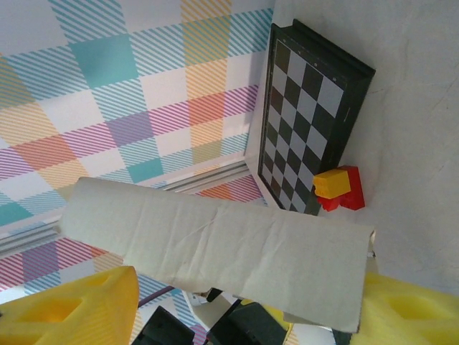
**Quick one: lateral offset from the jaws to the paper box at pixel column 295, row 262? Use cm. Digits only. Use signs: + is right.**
1.7

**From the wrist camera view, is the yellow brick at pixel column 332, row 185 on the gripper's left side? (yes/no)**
No

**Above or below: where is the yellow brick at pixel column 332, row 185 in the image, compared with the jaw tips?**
Above

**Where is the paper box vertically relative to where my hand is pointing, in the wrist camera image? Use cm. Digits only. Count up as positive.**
1.7

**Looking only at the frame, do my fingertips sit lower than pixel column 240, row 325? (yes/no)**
No

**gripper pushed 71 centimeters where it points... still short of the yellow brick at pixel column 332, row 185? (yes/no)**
No

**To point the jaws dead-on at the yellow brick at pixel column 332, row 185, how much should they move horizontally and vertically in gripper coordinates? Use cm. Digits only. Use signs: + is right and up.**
(15.0, -12.1)

